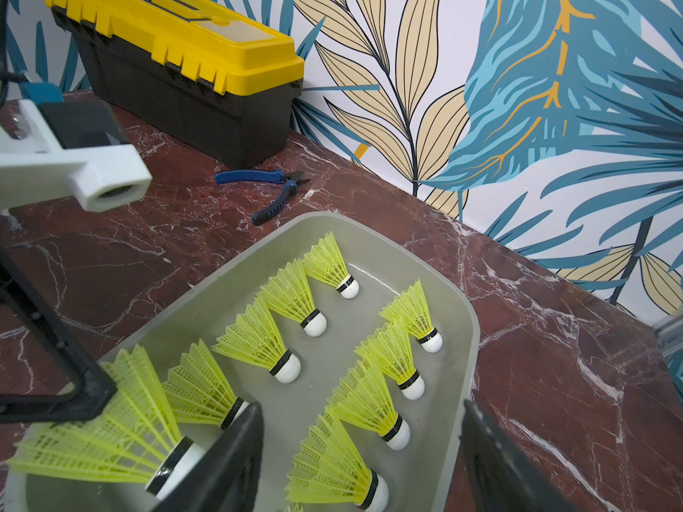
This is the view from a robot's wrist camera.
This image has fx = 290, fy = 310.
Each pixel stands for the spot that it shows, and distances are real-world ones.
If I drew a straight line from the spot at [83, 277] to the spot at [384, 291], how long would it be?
13.5 inches
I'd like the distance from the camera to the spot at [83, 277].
12.9 inches
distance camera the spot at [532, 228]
21.3 inches
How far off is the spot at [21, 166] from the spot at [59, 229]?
11.7 inches
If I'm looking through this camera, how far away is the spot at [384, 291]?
15.7 inches
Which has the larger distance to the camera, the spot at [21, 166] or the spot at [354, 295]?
the spot at [354, 295]
